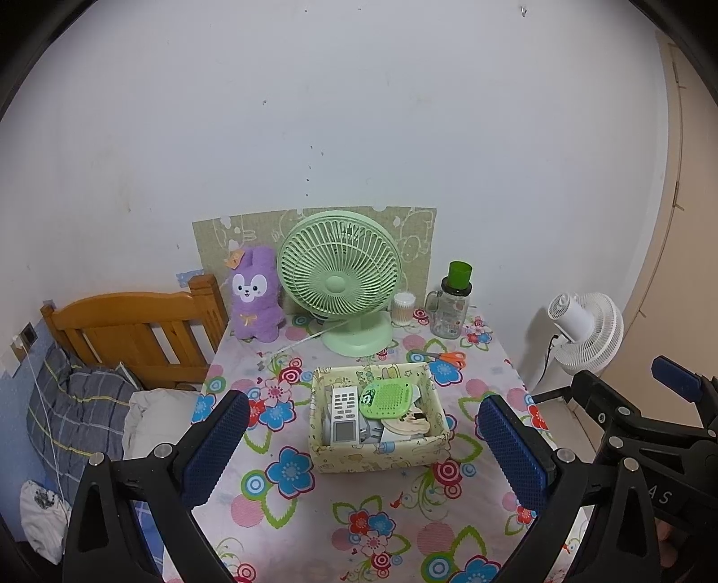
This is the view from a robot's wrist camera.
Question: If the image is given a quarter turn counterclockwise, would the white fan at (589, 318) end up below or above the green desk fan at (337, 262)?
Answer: above

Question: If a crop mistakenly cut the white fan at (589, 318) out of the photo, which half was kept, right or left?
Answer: left

